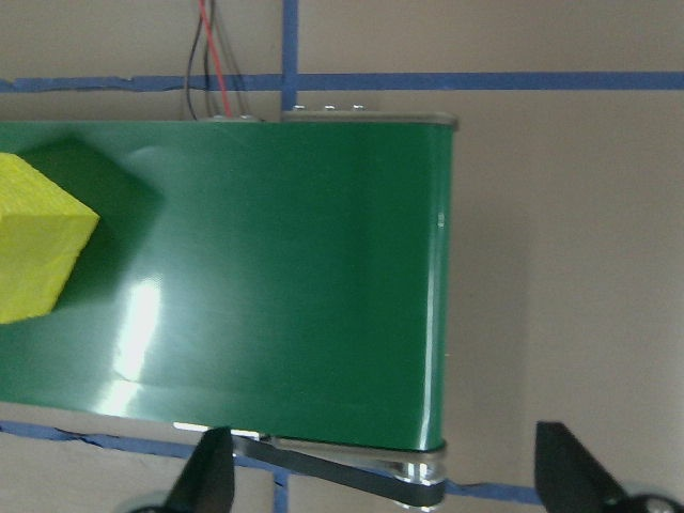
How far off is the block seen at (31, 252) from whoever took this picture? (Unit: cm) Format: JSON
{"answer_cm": 23}
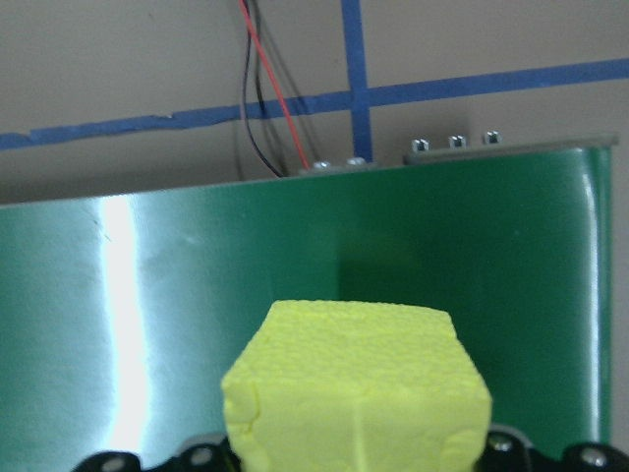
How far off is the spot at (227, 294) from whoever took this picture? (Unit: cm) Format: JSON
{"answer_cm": 19}
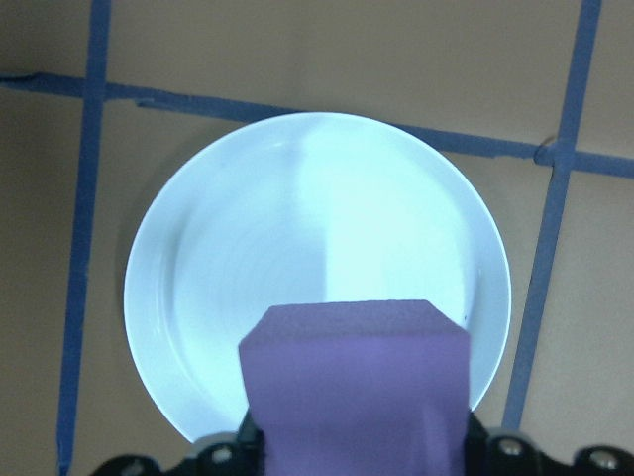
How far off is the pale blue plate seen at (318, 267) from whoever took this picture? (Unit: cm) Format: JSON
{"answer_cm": 24}
